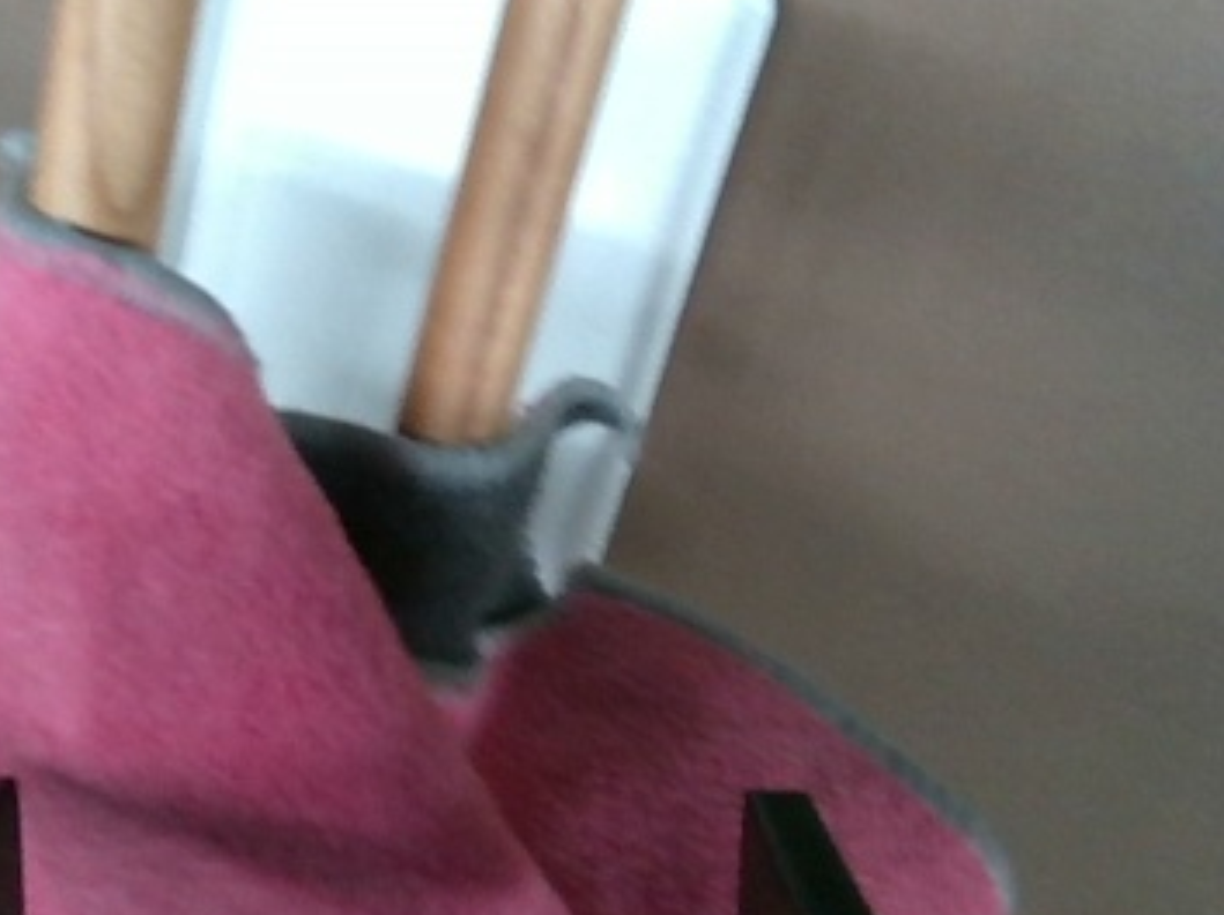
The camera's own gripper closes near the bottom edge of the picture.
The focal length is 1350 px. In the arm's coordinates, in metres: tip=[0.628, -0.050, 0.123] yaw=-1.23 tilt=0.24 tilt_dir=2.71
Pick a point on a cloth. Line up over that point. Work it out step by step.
Cloth: at (282, 733)
Spot straight below the gripper: (380, 872)
Offset right in the picture ≈ -0.008 m
Offset up in the picture ≈ 0.024 m
Picture right, in the arm's axes = (cos(yaw), sin(yaw)) = (cos(-1.23), sin(-1.23)) = (0.334, -0.942)
Picture up, in the arm's axes = (-sin(yaw), cos(yaw)) = (0.942, 0.334)
Move = offset right * picture right + offset up * picture up = -0.008 * (0.334, -0.942) + 0.024 * (0.942, 0.334) = (0.020, 0.016) m
Goal = tip + move = (0.628, -0.050) + (0.020, 0.016) = (0.648, -0.034) m
Length of the move = sqrt(0.020^2 + 0.016^2) = 0.026 m
Lined up before moving (within 0.02 m)? 0.026 >= 0.02, so no
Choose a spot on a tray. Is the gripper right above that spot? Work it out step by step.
Tray: at (351, 77)
Spot straight below the gripper: (380, 872)
Offset right in the picture ≈ -0.032 m
Offset up in the picture ≈ 0.089 m
Picture right, in the arm's axes = (cos(yaw), sin(yaw)) = (cos(-1.23), sin(-1.23)) = (0.334, -0.942)
Picture up, in the arm's axes = (-sin(yaw), cos(yaw)) = (0.942, 0.334)
Move = offset right * picture right + offset up * picture up = -0.032 * (0.334, -0.942) + 0.089 * (0.942, 0.334) = (0.073, 0.060) m
Goal = tip + move = (0.628, -0.050) + (0.073, 0.060) = (0.701, 0.010) m
Length of the move = sqrt(0.073^2 + 0.060^2) = 0.094 m
Lined up (within 0.02 m)? 0.094 >= 0.02, so no
